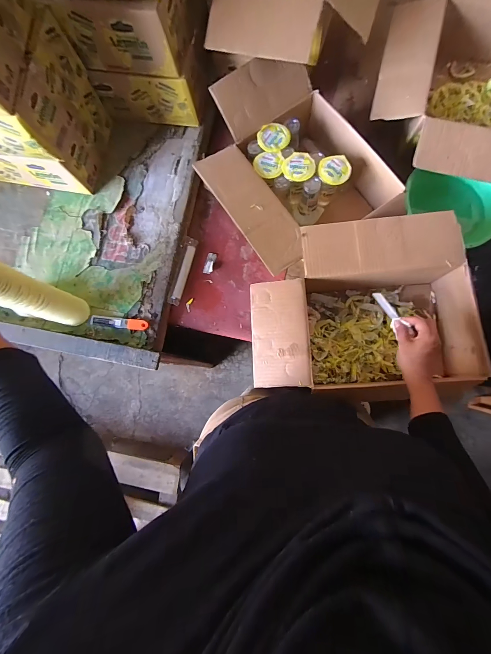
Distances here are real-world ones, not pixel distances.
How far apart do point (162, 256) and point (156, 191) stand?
0.607ft

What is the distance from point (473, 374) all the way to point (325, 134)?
0.674m

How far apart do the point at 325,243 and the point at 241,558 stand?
1.859 feet

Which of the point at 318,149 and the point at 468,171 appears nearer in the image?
the point at 468,171

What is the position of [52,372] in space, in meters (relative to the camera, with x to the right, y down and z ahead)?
(-0.955, 0.227, 1.385)

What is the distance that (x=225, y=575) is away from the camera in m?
0.177

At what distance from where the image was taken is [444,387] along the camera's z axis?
1.344 metres

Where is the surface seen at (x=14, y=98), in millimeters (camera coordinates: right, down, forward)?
(-432, -426, 522)

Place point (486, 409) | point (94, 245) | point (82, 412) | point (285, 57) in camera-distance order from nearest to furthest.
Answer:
point (285, 57), point (94, 245), point (486, 409), point (82, 412)

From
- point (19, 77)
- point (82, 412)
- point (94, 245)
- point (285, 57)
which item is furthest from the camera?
point (82, 412)

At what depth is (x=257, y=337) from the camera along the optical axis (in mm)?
602

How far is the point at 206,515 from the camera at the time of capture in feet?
0.697

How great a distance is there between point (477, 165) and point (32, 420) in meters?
0.952

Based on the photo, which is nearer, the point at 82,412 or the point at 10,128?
the point at 10,128

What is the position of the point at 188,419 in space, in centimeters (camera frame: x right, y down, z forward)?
(-27.7, 45.3, 137.1)

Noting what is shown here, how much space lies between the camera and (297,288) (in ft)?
1.959

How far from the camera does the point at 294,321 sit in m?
0.589

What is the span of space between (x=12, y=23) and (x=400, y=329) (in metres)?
0.913

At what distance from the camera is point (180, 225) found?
2.459 feet

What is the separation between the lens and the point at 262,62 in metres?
0.610

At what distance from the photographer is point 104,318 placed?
0.716 metres

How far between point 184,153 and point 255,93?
24.1cm

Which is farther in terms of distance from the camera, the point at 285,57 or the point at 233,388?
the point at 233,388
